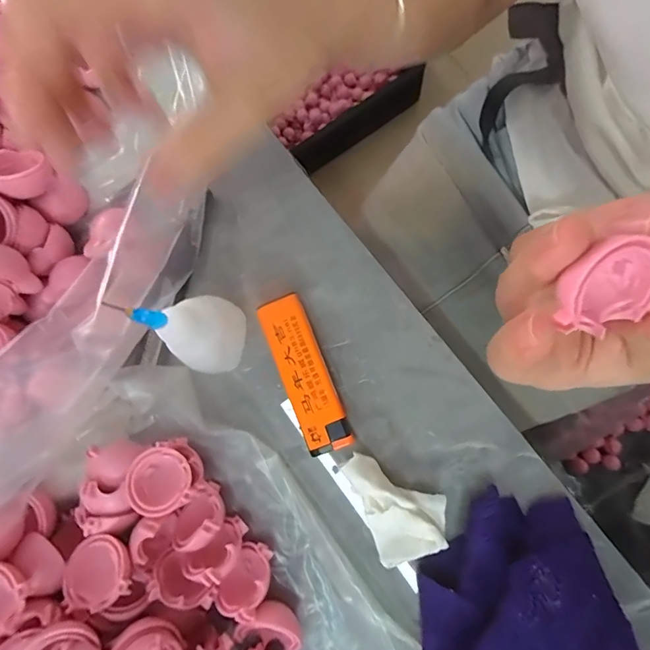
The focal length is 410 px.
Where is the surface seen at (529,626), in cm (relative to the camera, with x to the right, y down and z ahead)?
(8.2, 12.1, 16.3)

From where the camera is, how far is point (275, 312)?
20.7 cm

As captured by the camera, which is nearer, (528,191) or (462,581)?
(462,581)

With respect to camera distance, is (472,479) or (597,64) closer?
(472,479)

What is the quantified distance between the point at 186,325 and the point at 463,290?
0.276 m

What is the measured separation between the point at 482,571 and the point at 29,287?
0.252 metres

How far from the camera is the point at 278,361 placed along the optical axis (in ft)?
0.674

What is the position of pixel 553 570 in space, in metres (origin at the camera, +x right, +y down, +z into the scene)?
(0.097, 0.104, 0.172)

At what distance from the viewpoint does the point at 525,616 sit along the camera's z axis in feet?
0.542

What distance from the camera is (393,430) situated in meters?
0.207

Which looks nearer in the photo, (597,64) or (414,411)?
(414,411)

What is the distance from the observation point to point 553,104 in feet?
1.042

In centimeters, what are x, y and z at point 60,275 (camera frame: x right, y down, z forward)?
(-13.6, -2.5, 20.9)

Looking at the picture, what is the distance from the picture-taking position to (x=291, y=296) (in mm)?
207

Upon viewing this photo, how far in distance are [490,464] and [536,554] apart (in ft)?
0.132

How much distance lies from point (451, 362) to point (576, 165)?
214 millimetres

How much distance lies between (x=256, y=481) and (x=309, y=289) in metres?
0.104

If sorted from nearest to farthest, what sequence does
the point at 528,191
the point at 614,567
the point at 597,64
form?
the point at 614,567 < the point at 597,64 < the point at 528,191

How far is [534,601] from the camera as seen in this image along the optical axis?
0.167 m

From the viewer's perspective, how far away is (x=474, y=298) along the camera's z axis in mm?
372

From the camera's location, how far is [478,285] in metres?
0.371

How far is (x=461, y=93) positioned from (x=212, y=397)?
40.1 cm

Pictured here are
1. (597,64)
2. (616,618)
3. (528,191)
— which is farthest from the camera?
(528,191)
